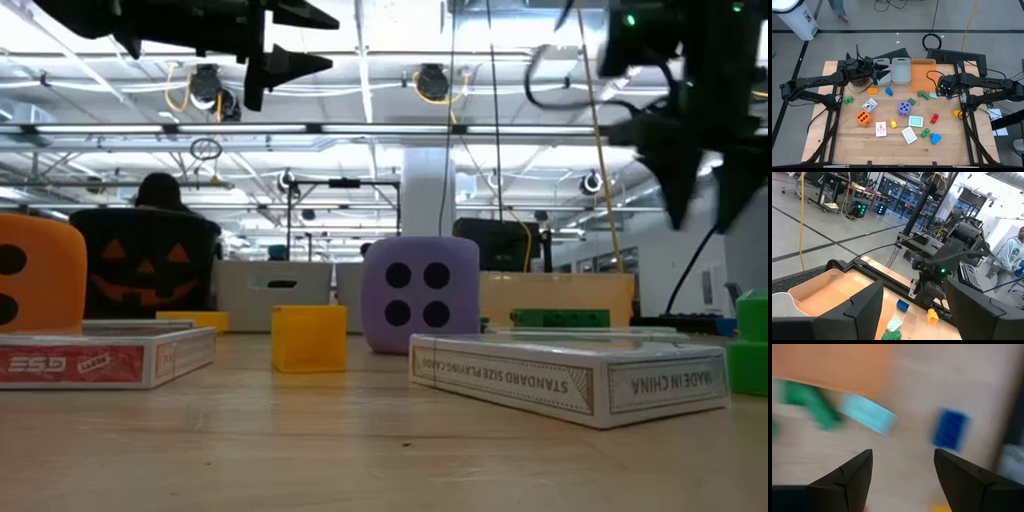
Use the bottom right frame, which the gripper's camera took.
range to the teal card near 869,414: 8.0 inches
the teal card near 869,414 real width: 1.3 inches
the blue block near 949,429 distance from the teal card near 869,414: 4.3 inches
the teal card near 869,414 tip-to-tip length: 3.3 inches
